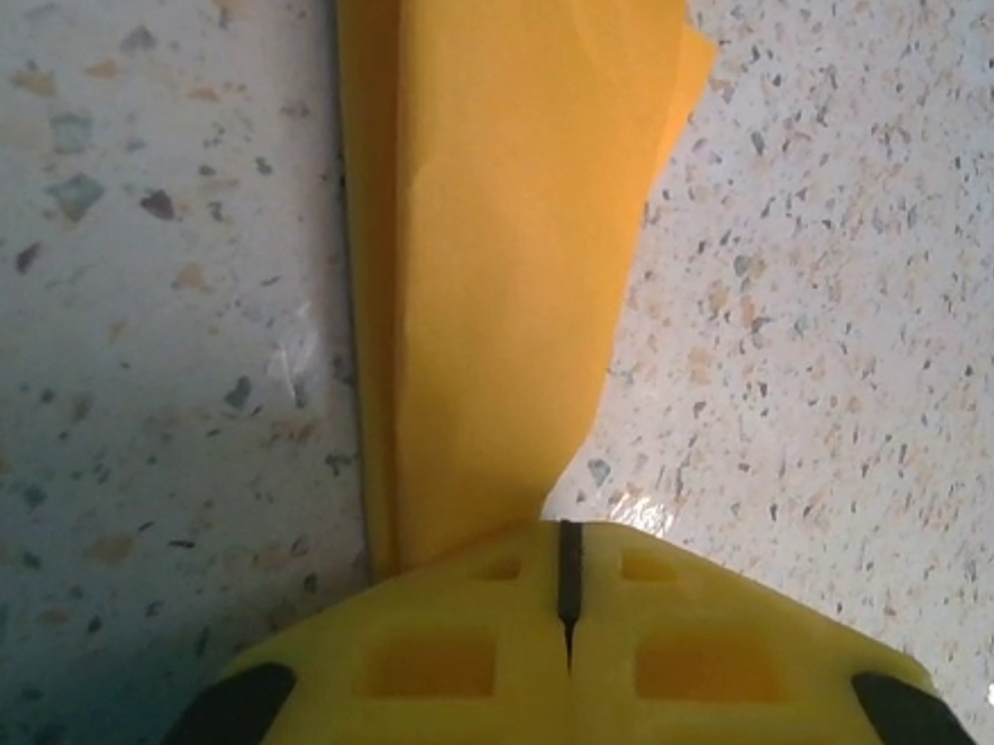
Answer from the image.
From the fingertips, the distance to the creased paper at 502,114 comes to 5 centimeters.
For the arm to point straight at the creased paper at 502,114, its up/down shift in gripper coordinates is 5 centimeters up.
